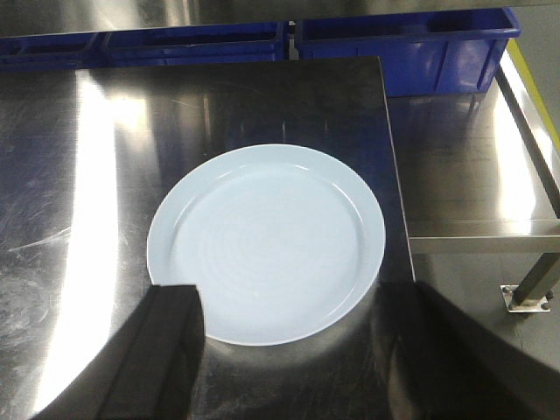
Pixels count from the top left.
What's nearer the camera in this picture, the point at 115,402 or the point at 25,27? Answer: point at 115,402
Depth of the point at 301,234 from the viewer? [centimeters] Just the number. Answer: 35.2
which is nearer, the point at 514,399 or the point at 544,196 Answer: point at 514,399
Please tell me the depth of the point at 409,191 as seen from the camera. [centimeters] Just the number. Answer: 90.1
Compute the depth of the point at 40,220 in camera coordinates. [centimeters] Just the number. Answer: 38.7
